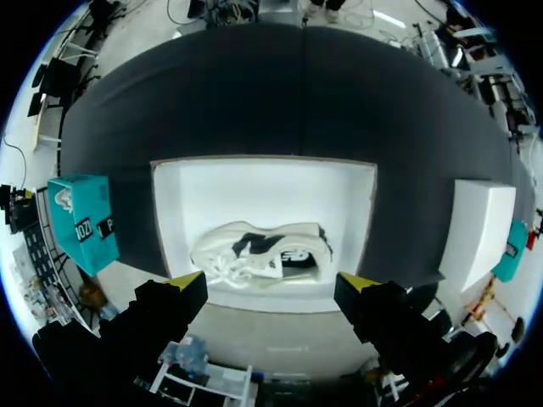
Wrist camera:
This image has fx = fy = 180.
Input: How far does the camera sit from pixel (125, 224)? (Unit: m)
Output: 0.414 m
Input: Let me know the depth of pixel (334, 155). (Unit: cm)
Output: 33.1 cm
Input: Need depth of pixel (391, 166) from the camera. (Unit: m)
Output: 0.324 m
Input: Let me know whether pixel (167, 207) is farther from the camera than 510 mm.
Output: no
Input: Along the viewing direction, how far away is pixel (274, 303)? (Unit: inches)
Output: 12.3 in
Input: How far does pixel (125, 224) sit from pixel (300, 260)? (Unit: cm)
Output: 51.5 cm
